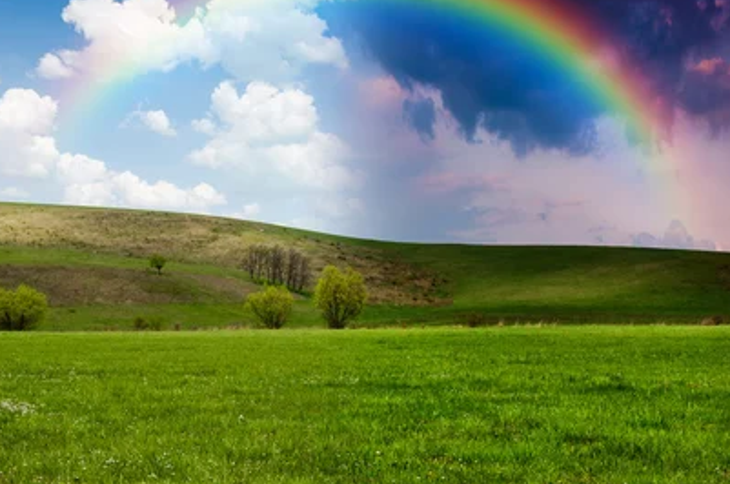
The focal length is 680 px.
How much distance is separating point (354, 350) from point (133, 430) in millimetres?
23543

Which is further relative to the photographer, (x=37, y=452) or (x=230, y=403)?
(x=230, y=403)

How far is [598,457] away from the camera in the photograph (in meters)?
12.1

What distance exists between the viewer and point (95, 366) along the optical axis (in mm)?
29767

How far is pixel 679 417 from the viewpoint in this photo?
15.7 metres

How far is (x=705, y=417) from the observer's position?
51.5 feet

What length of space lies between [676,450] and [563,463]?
2491 mm

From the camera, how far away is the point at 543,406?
17348 millimetres

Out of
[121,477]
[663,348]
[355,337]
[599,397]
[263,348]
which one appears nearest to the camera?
[121,477]

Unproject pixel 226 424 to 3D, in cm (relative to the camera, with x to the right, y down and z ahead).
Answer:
(-324, 430, 1562)

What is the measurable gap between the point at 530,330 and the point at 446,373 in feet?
94.7

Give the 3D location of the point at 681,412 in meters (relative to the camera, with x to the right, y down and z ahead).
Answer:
(7.54, 4.08, 16.28)

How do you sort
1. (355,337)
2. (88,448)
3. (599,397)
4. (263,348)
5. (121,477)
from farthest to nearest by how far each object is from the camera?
(355,337), (263,348), (599,397), (88,448), (121,477)

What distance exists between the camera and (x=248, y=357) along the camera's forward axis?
34322mm

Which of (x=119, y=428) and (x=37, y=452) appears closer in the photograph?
(x=37, y=452)

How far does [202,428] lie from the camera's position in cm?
1524

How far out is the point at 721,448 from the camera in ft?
41.6

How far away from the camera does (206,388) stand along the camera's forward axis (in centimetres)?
2182

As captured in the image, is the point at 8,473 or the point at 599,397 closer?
the point at 8,473

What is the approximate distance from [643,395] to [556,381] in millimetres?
3321

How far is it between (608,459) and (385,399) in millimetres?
8020

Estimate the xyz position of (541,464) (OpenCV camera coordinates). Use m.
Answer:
(3.02, 3.84, 11.58)

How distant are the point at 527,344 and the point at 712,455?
2611 centimetres
